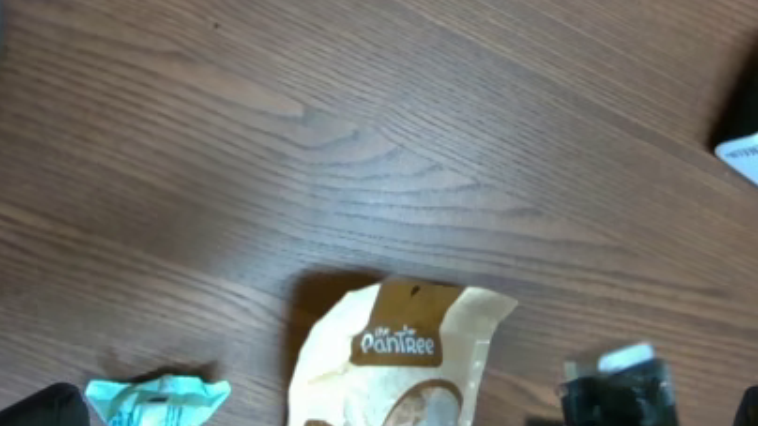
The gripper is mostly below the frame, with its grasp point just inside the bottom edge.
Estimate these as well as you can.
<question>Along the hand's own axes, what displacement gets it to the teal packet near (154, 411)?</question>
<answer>5.5 inches left, 7.2 inches down, 7.2 inches forward</answer>
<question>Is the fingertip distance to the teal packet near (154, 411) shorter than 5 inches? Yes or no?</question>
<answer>No</answer>
